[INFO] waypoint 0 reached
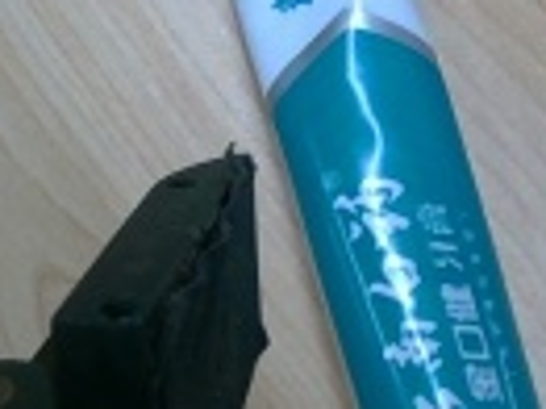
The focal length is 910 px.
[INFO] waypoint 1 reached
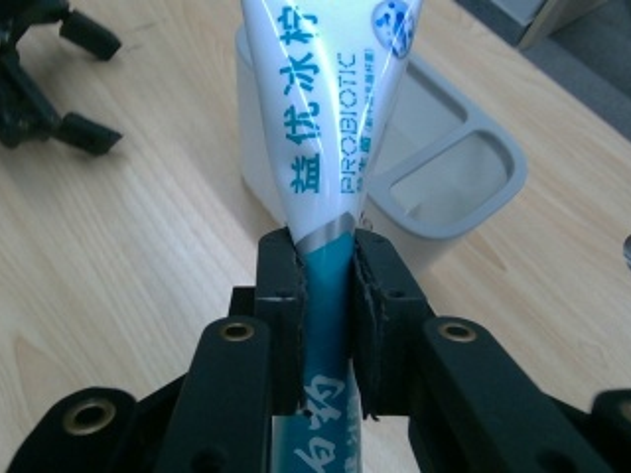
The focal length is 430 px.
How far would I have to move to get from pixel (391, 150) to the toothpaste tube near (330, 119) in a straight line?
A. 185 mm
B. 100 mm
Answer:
A. 185 mm
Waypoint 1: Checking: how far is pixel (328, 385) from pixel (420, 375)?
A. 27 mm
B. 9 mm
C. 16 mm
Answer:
A. 27 mm
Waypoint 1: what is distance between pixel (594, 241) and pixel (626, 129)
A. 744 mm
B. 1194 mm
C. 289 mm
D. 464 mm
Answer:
B. 1194 mm
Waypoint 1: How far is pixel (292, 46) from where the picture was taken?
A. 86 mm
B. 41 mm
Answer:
A. 86 mm
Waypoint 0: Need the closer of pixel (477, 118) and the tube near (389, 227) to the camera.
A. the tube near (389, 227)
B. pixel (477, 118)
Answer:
A. the tube near (389, 227)
